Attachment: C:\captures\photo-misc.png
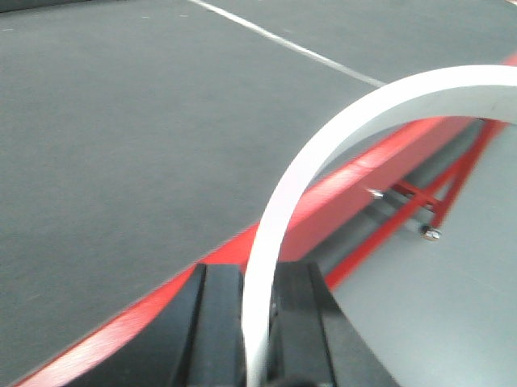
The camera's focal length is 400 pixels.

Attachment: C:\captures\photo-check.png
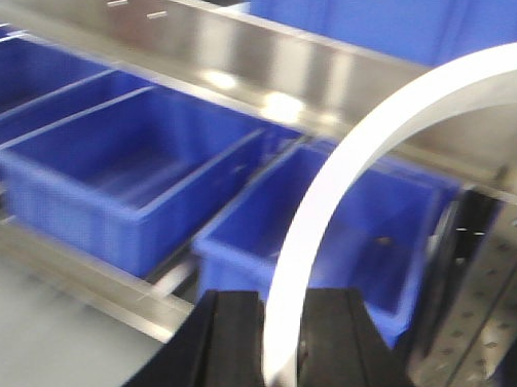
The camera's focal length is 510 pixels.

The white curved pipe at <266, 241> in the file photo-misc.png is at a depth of 113 millimeters.
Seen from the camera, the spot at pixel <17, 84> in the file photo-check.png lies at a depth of 1424 millimeters.
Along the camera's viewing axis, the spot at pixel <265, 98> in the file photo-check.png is 599 millimeters out.
